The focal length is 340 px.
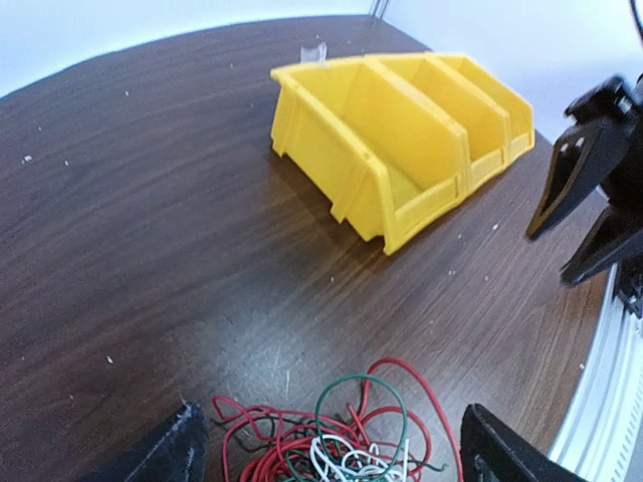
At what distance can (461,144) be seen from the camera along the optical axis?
288mm

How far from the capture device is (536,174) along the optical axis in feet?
1.470

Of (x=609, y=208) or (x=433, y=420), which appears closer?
(x=609, y=208)

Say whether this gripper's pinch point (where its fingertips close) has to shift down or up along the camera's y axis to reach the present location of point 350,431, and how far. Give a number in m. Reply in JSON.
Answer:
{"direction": "down", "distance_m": 0.060}

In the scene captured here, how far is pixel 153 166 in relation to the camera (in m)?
0.273

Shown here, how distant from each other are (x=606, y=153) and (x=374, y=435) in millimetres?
218

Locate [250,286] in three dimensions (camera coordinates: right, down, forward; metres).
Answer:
(-0.057, 0.025, 0.239)

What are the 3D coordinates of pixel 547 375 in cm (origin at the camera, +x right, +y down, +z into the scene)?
(20.5, 11.7, 26.0)

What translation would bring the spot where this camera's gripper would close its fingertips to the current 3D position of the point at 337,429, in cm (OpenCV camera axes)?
(0.4, 6.0, 10.2)

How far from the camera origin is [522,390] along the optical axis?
0.246 m

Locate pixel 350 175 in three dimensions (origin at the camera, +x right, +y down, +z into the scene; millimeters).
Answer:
(15, -58, 252)

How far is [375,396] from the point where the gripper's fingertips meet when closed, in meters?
0.137

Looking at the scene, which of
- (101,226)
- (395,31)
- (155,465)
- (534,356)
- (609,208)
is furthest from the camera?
(395,31)

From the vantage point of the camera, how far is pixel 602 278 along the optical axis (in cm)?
36.4

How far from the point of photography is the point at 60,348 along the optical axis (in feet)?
0.570

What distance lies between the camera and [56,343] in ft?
0.572

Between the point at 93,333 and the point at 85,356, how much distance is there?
0.68 inches

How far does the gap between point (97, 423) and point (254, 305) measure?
0.137m

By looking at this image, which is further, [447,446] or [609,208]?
[447,446]

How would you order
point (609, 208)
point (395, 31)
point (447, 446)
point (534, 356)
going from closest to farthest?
point (609, 208), point (447, 446), point (534, 356), point (395, 31)

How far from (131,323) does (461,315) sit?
258mm

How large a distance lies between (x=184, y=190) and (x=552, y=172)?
0.276 meters

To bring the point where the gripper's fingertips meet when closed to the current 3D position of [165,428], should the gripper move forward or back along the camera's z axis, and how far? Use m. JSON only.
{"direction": "back", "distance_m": 0.019}

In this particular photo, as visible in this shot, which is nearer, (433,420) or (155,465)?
(155,465)

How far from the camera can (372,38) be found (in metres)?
0.566

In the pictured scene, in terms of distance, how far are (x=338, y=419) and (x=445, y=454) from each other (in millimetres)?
85

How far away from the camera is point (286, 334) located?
227 mm
